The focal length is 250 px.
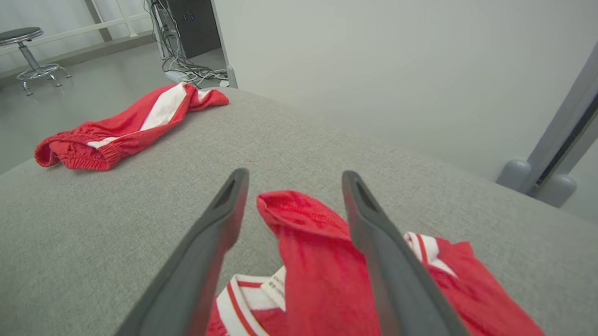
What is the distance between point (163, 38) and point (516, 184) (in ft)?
7.229

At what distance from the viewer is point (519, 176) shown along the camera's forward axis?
44.1 centimetres

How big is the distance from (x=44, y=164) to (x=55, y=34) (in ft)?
9.107

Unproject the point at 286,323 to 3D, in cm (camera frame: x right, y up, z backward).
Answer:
(-0.8, -9.6, -15.0)

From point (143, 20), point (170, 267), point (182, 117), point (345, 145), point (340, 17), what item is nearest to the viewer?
point (170, 267)

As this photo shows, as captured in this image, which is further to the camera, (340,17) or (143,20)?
(143,20)

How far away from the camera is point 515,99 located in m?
0.394

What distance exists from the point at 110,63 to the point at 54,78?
43.7 centimetres

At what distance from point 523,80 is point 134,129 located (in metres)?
0.600

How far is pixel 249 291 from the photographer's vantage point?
16.9cm

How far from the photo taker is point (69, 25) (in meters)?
2.066

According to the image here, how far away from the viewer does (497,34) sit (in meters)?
0.368

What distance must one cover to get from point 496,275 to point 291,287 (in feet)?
0.477

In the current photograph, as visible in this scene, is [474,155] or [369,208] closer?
[369,208]

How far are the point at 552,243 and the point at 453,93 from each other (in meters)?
0.347

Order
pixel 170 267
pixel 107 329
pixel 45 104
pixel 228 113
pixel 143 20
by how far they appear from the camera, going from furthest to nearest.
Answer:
pixel 143 20
pixel 45 104
pixel 228 113
pixel 107 329
pixel 170 267

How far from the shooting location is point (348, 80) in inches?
23.88

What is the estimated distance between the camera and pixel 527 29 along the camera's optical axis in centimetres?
34.1

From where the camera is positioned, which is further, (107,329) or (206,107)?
(206,107)

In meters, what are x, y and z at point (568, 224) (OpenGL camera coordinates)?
(0.239, -0.050, -0.207)

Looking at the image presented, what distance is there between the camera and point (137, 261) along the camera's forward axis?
7.77 inches

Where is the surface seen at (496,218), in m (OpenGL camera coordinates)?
(0.174, -0.044, -0.212)

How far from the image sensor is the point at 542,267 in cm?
17.3
